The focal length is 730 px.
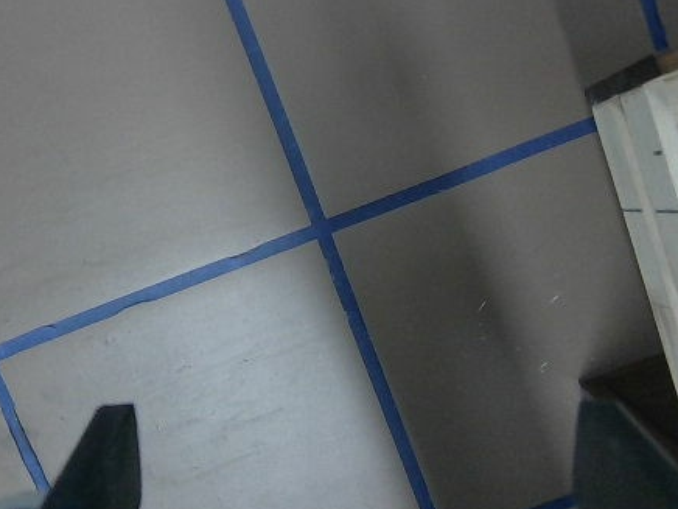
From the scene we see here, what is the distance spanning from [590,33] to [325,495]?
34.9 cm

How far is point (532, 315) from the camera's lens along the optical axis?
488 millimetres

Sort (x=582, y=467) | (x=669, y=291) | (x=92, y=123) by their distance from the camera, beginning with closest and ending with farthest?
(x=582, y=467) < (x=669, y=291) < (x=92, y=123)

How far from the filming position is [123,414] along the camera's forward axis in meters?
0.133

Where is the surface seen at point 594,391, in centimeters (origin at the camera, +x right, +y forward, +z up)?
(16.4, 48.0, -8.8)

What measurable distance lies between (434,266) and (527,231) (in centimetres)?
6.4

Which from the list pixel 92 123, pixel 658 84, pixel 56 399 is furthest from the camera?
pixel 56 399

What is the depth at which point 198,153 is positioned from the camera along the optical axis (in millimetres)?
460

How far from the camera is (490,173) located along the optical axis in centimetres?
47.0

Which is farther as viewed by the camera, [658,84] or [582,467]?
[658,84]

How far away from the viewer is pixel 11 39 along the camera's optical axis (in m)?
0.443

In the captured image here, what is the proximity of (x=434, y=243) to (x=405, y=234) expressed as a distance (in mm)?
20

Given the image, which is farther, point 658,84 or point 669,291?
point 669,291

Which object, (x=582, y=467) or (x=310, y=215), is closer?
(x=582, y=467)

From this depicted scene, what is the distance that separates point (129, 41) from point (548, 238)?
0.969 feet

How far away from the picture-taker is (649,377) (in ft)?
1.538

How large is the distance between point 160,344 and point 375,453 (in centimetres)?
16.3

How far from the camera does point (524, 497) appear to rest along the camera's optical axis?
51.0 cm

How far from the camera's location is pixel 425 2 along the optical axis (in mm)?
450

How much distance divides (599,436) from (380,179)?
1.132ft

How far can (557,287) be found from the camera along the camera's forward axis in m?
0.486

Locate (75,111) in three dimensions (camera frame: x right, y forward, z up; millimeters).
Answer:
(-167, 452, 91)

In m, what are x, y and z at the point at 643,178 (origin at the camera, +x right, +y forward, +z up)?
(0.145, 0.354, 0.037)
